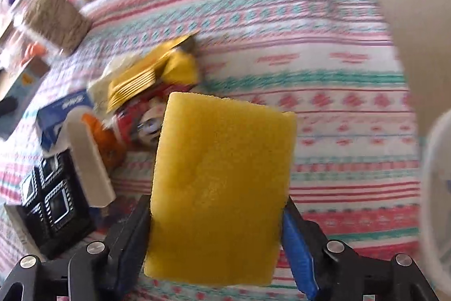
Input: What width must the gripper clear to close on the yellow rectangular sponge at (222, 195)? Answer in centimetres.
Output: 5.8cm
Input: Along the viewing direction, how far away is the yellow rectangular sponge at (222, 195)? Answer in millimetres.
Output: 98mm
